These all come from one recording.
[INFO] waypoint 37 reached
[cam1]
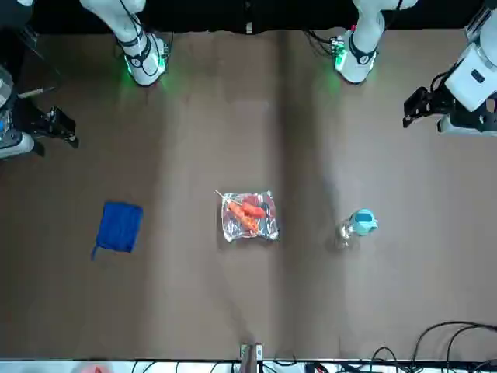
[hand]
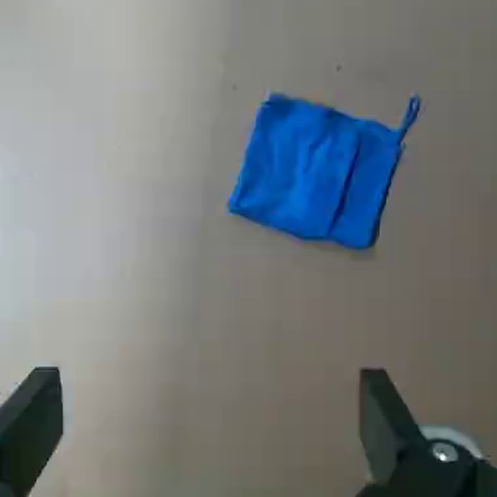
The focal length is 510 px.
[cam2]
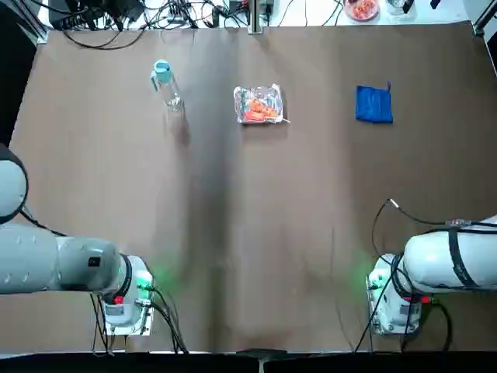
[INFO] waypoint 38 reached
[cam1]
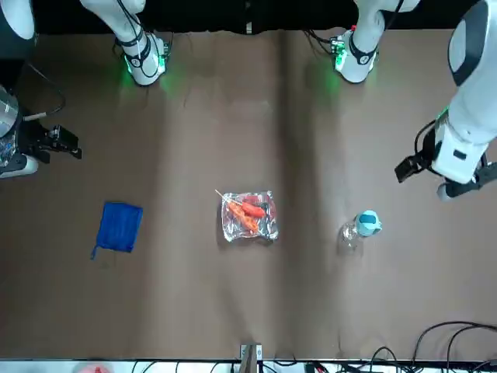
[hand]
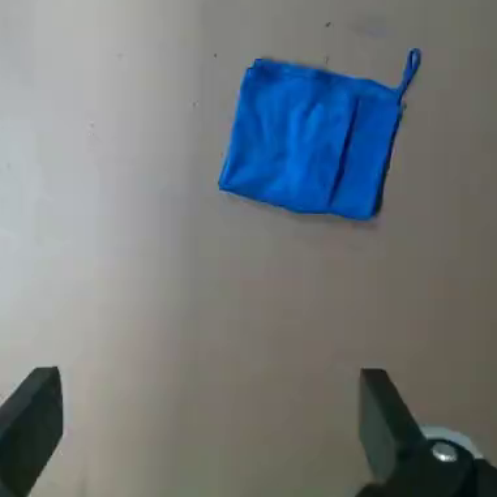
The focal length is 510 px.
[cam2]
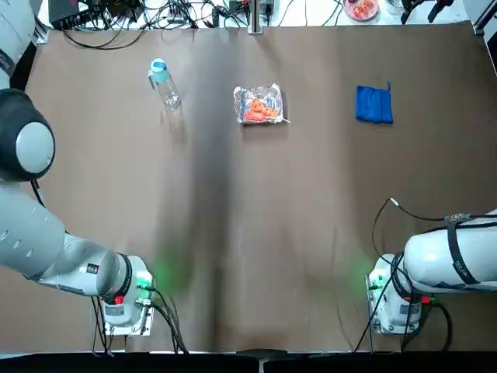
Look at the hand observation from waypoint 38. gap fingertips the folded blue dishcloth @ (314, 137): 16.1 inches
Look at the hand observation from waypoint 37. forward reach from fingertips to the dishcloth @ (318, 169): 17.1 inches
